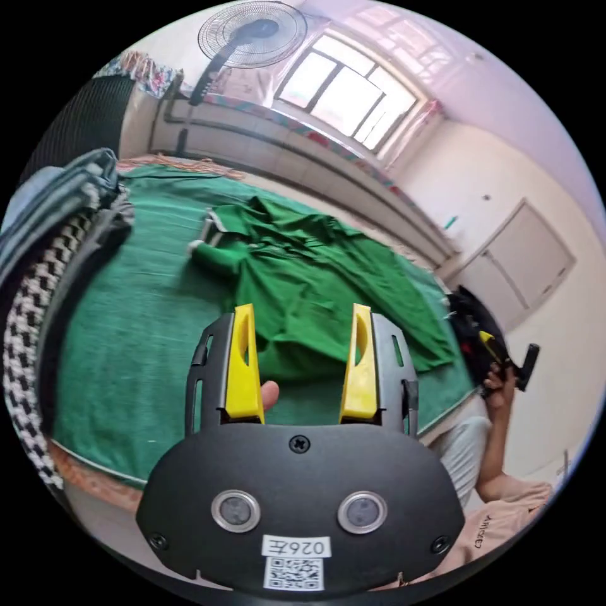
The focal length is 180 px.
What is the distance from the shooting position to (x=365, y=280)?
64.7 centimetres

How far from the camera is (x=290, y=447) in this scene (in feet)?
0.149

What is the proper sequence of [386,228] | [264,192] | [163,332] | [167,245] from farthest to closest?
[386,228]
[264,192]
[167,245]
[163,332]

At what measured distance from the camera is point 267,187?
86.8 centimetres

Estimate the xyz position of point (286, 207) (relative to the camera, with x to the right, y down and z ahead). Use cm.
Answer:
(-8.3, -44.4, 70.5)

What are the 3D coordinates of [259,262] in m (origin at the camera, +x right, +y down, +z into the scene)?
(-0.113, -0.114, 0.427)

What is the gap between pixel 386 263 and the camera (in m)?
0.901

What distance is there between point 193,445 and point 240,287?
0.342m

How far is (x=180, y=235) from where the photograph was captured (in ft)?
1.267

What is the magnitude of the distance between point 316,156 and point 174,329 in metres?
1.891

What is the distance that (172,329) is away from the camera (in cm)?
26.0

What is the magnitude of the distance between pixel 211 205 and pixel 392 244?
1.359 meters

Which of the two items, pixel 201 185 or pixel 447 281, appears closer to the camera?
pixel 201 185

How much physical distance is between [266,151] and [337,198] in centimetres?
92.2

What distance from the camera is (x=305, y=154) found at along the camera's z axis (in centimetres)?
131.8

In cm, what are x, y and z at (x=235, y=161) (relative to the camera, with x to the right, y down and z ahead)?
(-66.1, -138.4, 126.0)

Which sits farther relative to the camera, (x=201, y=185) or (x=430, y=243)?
(x=430, y=243)

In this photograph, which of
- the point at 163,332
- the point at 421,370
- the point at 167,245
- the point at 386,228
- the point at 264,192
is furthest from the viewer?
the point at 386,228

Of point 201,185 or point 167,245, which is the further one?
point 201,185

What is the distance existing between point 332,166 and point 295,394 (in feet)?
6.522

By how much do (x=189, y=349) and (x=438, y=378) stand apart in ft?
2.610

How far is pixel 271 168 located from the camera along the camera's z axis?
139.4cm

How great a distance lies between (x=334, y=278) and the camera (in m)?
0.538
